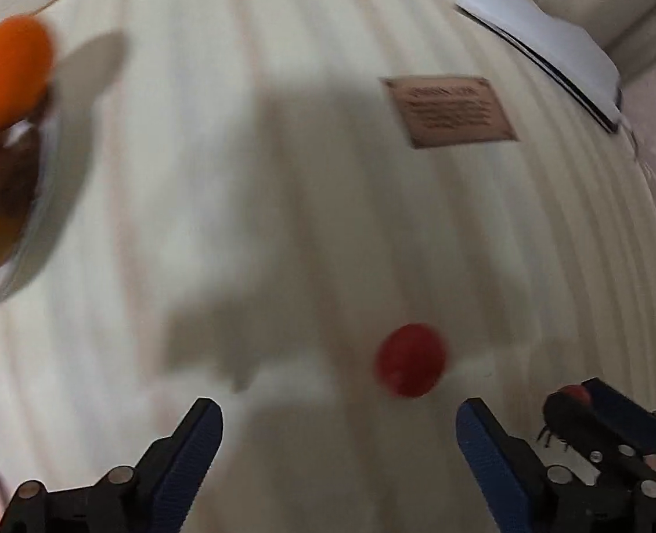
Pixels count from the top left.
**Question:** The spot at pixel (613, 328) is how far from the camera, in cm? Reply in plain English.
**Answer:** Depth: 16.5 centimeters.

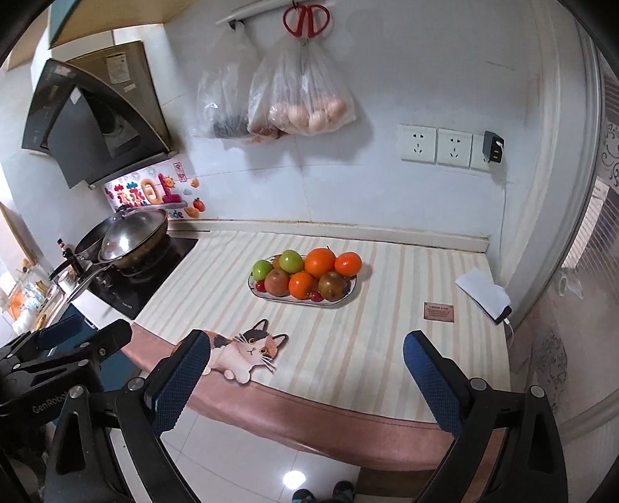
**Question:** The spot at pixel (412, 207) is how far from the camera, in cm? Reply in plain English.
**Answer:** Depth: 60.2 centimeters.

